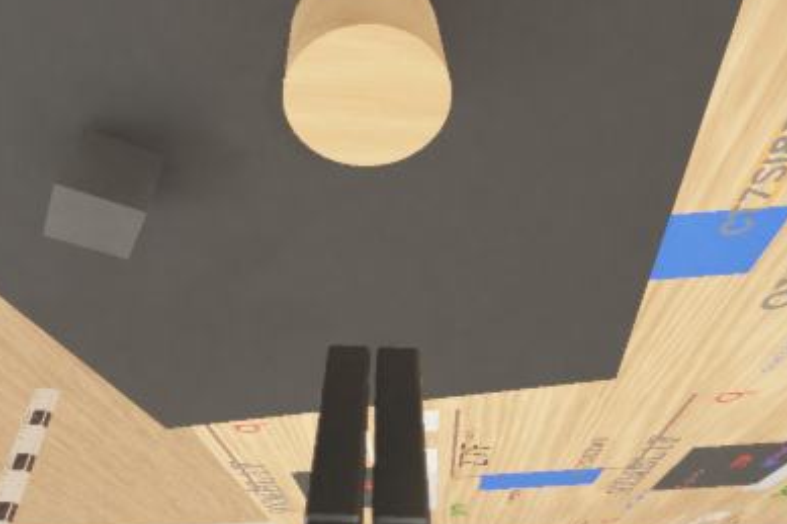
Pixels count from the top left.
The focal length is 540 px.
End effector frame, image vertical: up or down toward the cylinder? Reply in plain English.
=> Should be up.
The spot at (749,278) within 10cm of the fingers' ends? Answer yes or no.
=> No.
After going 16cm forward, am I still short of the cylinder? Answer yes or no.
=> No.
Need the left-right offset of the cylinder wrt the fingertips. I need it in centimeters. Reply in plain English.
=> Roughly 0.4cm to the left.
